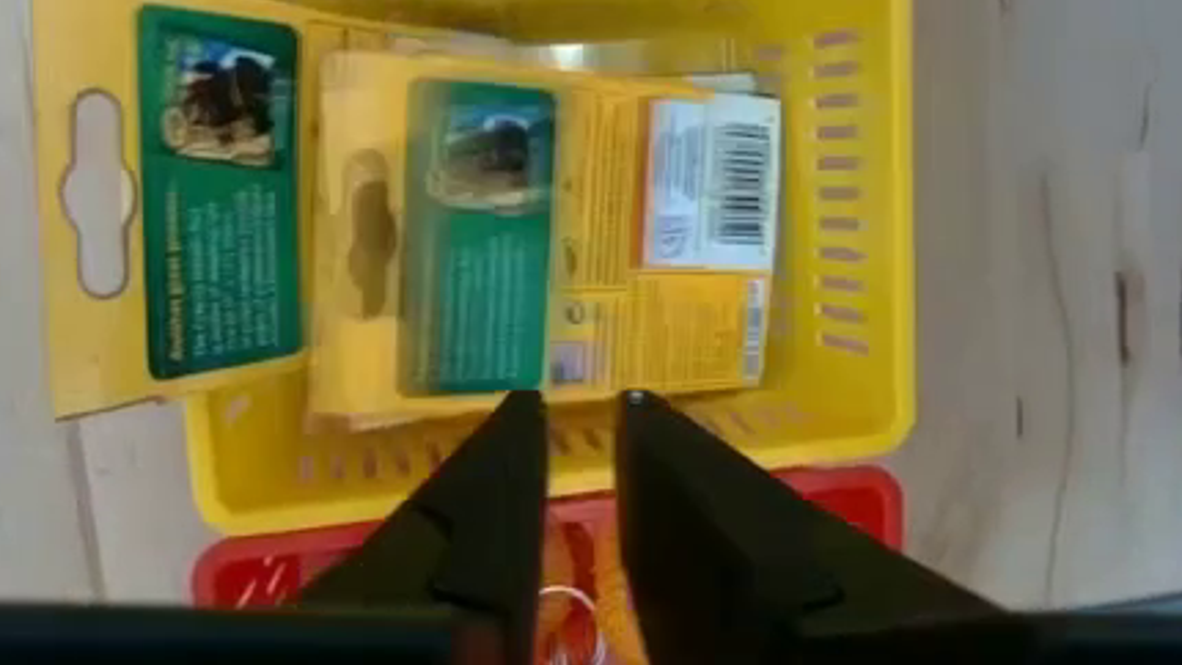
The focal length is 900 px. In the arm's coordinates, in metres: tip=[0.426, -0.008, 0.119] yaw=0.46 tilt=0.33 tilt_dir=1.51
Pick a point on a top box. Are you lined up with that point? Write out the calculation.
Top box: at (537, 245)
Spot straight below the gripper: (484, 338)
Offset right in the image ≈ 0.012 m
Offset up in the image ≈ 0.019 m
Image right, in the arm's axes = (cos(yaw), sin(yaw)) = (cos(0.46), sin(0.46)) = (0.896, 0.444)
Image up, in the arm's axes = (-sin(yaw), cos(yaw)) = (-0.444, 0.896)
Move = offset right · image right + offset up · image up = 0.012 · (0.896, 0.444) + 0.019 · (-0.444, 0.896) = (0.002, 0.022) m
New position = tip + move = (0.426, -0.008) + (0.002, 0.022) = (0.428, 0.014) m
Distance to move = √(0.002² + 0.022²) = 0.022 m
Lined up (within 0.02 m)? 0.022 ≥ 0.02, so no
